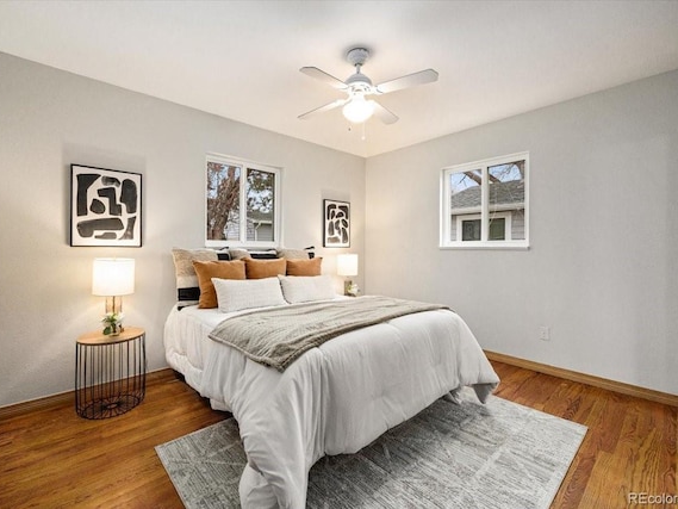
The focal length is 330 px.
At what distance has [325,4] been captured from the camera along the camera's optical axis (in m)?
1.88

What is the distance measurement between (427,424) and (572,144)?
2.83 metres

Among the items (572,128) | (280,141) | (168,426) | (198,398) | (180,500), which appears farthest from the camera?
(280,141)

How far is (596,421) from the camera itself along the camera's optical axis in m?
2.40

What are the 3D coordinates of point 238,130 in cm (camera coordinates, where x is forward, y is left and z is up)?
(358, 111, 137)

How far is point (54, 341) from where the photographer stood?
246cm

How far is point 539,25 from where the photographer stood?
2119 millimetres

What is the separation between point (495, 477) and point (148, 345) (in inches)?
111

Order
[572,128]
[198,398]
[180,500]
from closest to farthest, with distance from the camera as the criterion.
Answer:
[180,500] < [198,398] < [572,128]

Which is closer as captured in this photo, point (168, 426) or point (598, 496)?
point (598, 496)

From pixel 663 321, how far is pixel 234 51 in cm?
388

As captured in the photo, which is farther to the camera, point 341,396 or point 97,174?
point 97,174

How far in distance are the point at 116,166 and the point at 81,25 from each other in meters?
1.05

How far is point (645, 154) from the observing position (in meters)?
2.79

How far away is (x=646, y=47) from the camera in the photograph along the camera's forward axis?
2370 millimetres

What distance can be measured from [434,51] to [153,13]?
186 cm

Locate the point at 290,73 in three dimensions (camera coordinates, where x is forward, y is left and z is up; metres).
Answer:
(2.62, 0.40, 1.45)

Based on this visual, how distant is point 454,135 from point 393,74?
5.41 ft

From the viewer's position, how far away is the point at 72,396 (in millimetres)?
2525

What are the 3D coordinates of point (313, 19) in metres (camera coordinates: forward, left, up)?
(2.01, 0.16, 1.44)

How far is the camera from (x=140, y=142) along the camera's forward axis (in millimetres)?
2893

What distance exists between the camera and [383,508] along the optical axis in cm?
153

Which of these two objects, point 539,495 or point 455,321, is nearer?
point 539,495
